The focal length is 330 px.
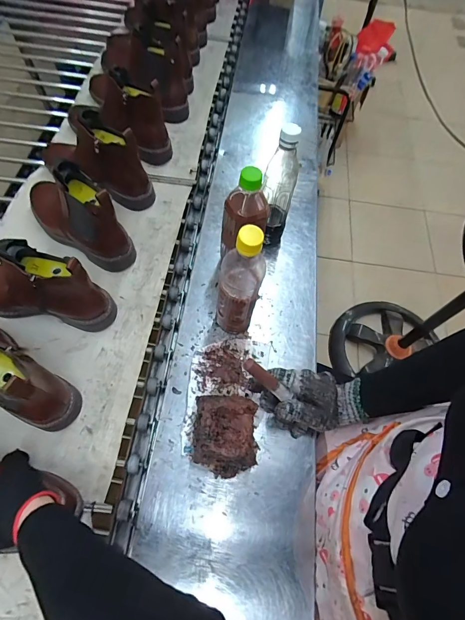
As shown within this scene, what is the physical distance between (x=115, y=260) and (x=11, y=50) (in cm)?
86.3

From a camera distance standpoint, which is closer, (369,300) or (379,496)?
(379,496)

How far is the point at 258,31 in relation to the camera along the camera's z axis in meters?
1.14

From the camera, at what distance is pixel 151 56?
0.72 m

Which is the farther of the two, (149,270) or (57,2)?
(57,2)

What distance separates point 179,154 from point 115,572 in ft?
2.52

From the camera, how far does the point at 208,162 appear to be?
77.7cm

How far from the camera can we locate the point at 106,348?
1.817 feet

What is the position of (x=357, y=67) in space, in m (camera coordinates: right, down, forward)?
(0.430, -0.833, 1.146)

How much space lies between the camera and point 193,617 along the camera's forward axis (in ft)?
0.75

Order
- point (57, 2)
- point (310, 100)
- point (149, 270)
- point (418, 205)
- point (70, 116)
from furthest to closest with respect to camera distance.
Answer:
point (418, 205) > point (57, 2) > point (310, 100) > point (70, 116) > point (149, 270)

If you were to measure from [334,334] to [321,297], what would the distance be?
16.0cm

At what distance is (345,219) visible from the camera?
1.75 m

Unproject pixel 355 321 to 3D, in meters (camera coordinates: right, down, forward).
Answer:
(0.510, 0.046, 1.379)

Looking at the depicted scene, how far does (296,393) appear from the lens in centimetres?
45.5

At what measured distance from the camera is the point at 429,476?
0.30 meters

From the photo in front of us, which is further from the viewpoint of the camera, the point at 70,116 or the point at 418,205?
the point at 418,205

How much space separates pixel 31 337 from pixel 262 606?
0.50m

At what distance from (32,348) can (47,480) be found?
21.3 centimetres

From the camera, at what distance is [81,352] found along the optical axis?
0.55m

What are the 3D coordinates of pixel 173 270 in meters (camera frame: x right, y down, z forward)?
(-0.112, -0.075, 0.638)

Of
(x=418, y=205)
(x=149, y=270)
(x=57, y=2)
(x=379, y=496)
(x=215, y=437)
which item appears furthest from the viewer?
(x=418, y=205)

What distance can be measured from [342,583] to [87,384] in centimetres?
41.8
